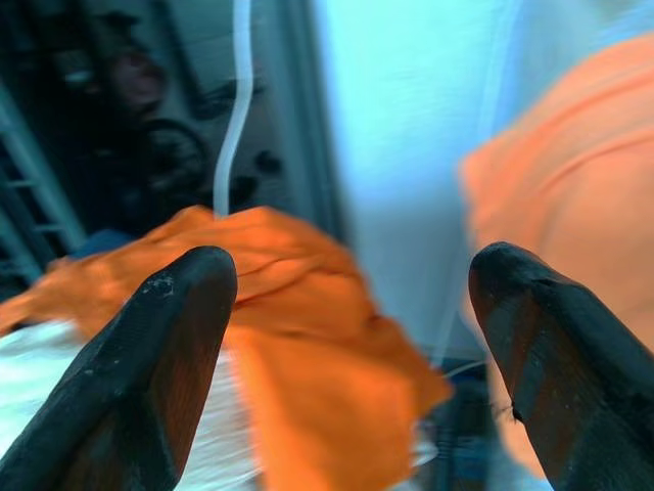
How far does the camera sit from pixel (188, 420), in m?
Roughly 0.074 m.
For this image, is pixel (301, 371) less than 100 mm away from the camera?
No
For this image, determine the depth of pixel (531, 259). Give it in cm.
About 8.7 cm from the camera.
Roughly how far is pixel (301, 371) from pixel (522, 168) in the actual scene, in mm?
I get 171 mm.
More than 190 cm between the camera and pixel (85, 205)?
No
